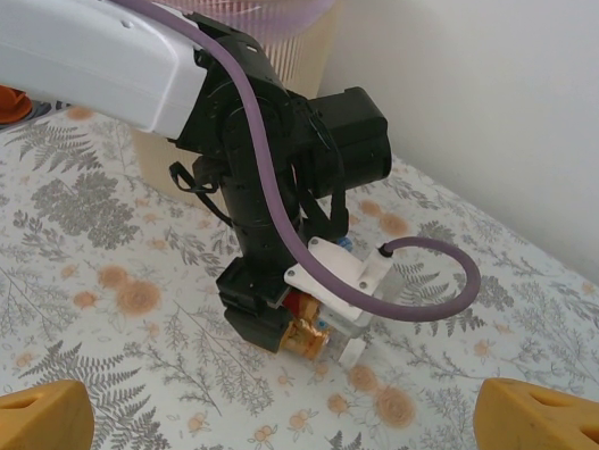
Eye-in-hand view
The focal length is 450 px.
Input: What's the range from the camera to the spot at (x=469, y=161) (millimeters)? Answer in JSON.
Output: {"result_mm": 697}
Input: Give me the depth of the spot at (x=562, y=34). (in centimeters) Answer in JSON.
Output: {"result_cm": 54.1}
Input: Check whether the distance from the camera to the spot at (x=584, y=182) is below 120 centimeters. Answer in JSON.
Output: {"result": true}
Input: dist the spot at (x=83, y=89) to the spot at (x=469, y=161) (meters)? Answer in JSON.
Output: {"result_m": 0.601}
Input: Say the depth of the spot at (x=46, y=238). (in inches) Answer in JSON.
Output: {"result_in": 20.4}
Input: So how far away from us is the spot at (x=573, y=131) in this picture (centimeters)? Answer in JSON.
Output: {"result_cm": 57.8}
